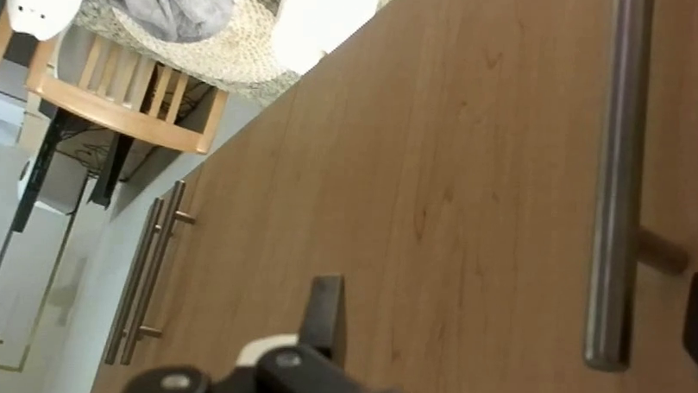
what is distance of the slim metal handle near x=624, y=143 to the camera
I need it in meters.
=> Looks like 0.172 meters.
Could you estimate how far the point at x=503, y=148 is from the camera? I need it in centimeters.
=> Looks like 26.6 centimeters.
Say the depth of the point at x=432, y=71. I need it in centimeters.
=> 34.9 centimeters from the camera.
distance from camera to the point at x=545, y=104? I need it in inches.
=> About 10.0 inches from the camera.
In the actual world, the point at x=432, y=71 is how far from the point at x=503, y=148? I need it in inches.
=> Roughly 3.8 inches in a straight line.
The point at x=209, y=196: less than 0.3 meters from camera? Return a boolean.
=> false
